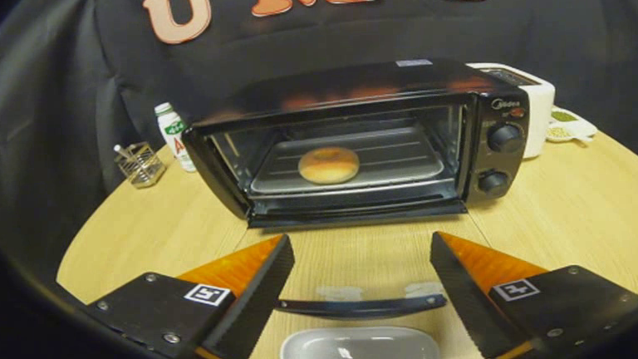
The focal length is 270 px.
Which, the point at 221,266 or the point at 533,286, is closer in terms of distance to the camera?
the point at 533,286

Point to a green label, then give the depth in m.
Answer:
(174, 130), 0.560 m

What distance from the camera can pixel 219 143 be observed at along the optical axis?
307mm

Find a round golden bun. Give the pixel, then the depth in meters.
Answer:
(328, 164), 0.337 meters

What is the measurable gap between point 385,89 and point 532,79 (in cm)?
32.3

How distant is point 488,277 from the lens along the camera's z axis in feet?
0.291

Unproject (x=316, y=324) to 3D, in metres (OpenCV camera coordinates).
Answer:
(-0.009, 0.169, 0.238)

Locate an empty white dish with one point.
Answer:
(361,355)

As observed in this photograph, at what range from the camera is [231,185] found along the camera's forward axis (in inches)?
13.38

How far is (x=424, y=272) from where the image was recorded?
262 millimetres

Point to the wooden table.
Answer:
(594,209)

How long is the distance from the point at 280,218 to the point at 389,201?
0.142 meters

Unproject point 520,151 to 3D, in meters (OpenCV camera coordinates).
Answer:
(0.215, -0.028, 0.233)

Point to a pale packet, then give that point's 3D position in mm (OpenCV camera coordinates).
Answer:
(569,126), at (549, -113, 398)

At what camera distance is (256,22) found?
713mm

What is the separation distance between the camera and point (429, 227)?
1.049 ft

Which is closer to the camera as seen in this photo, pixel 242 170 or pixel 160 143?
pixel 242 170

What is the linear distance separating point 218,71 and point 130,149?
0.463 metres

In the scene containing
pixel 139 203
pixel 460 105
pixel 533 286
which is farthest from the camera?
pixel 139 203

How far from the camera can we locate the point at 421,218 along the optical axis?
33.7cm

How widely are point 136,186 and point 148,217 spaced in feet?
0.646

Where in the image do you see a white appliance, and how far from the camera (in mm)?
(537, 100), 292 mm

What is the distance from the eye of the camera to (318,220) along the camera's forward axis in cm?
33.6
